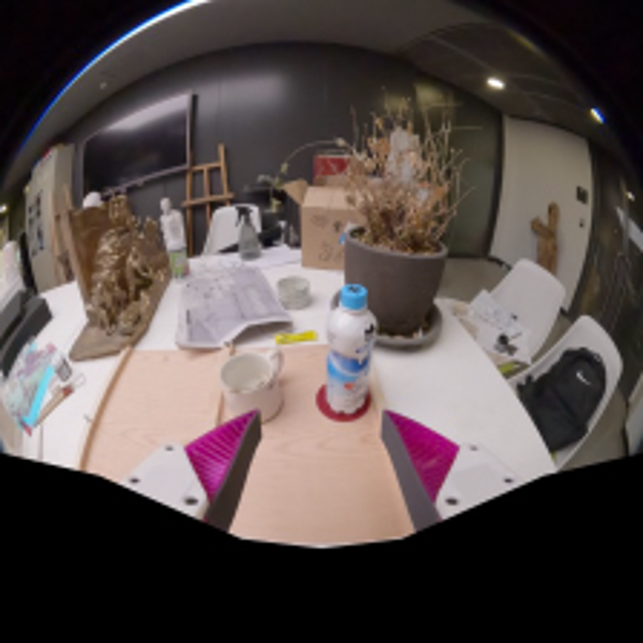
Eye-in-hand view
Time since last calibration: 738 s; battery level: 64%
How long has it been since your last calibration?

It has been 738 s since my last calibration.

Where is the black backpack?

On a white chair

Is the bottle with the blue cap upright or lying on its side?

Upright

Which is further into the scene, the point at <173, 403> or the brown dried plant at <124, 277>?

The brown dried plant

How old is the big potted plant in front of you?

I can't tell the plant's age from a photo.

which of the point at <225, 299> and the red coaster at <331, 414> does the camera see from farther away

The point at <225, 299>

